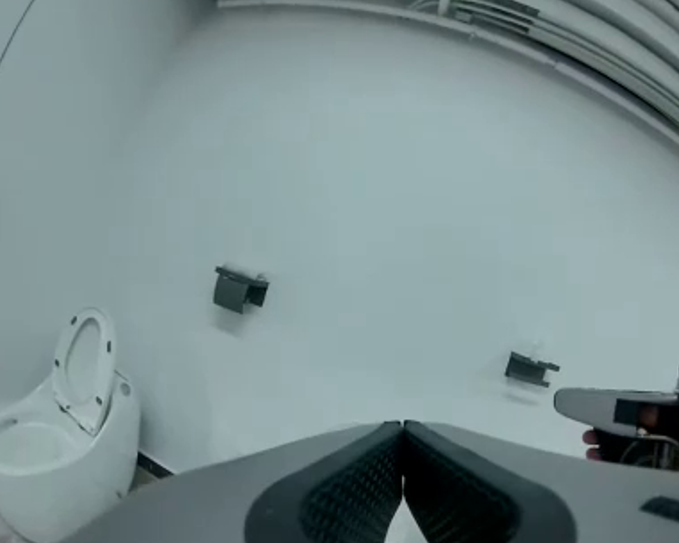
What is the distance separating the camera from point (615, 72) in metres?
0.741

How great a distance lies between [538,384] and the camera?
794 millimetres

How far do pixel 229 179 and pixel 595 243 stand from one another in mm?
1552

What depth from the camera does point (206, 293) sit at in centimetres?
107.0

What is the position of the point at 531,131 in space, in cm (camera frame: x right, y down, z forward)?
(78.8, -62.5, 90.2)

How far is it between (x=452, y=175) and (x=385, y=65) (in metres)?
0.623

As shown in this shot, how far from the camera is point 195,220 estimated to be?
1.114m

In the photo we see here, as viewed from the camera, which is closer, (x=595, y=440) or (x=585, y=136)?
(x=595, y=440)

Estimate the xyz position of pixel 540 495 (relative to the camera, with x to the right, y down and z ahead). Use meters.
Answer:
(0.046, 0.055, 0.041)

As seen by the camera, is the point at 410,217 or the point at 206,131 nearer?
the point at 410,217

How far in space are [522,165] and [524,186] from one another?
3.83 inches

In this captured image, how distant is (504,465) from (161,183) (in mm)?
1497

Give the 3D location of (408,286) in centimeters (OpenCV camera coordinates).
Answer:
(24.1, 5.3, 92.9)

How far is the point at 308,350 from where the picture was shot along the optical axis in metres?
0.971

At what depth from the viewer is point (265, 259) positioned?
1036mm

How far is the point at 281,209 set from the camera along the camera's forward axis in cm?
104.6

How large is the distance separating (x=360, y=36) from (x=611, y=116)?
1326 mm

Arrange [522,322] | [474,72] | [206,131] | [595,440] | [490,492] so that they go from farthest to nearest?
[206,131]
[474,72]
[522,322]
[595,440]
[490,492]

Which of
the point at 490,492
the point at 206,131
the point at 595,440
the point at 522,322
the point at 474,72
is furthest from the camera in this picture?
the point at 206,131

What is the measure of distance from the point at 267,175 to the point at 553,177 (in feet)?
3.838

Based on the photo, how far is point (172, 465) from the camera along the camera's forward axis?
1035mm

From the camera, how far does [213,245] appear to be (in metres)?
1.085
